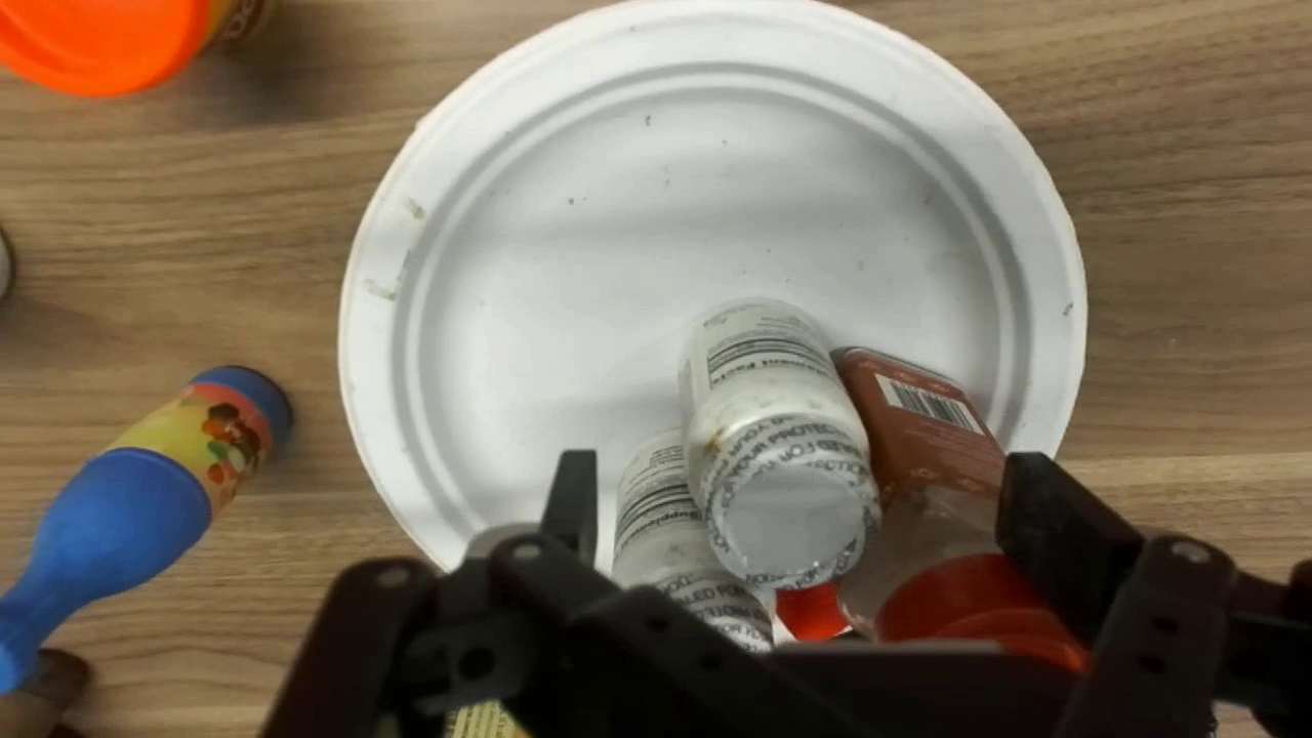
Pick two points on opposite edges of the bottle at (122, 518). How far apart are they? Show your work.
Real size ≈ 3.3 cm
Endpoints: (82, 467), (163, 570)
Apparent size = sqrt((163 - 82)^2 + (570 - 467)^2) = 131 px
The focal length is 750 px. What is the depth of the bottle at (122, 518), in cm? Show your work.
Distance from the camera = focal length * real size / apparent size = 750 * 3.3 / 131 = 18.9 cm
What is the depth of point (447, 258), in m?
0.21
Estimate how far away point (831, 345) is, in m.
0.24
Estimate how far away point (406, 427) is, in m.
0.23
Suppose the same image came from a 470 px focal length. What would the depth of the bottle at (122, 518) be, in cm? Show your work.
Distance from the camera = focal length * real size / apparent size = 470 * 3.3 / 131 = 11.8 cm
